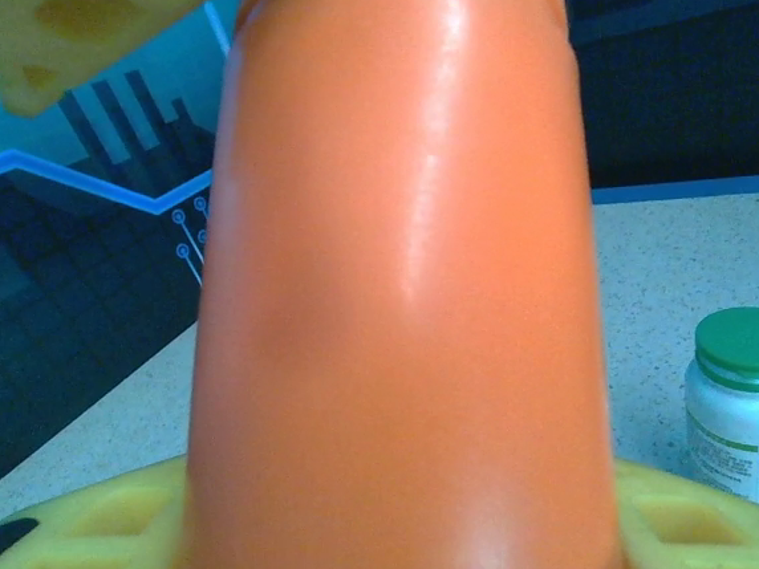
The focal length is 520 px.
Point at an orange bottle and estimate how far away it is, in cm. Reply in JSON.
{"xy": [396, 311], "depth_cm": 4.9}
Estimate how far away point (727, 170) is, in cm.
56.5
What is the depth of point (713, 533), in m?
0.062
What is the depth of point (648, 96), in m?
0.564
